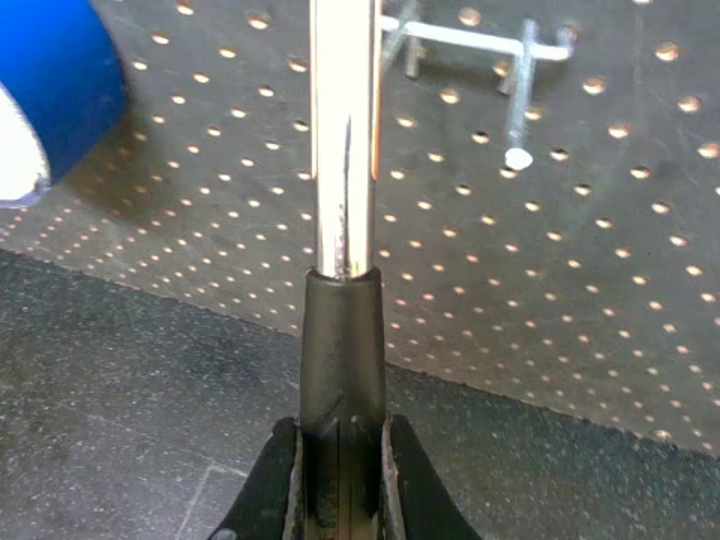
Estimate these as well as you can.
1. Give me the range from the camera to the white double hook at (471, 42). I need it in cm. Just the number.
14.3
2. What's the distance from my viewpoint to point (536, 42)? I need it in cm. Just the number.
13.9
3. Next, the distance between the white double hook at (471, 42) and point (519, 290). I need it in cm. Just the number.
11.8
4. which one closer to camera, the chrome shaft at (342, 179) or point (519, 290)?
chrome shaft at (342, 179)
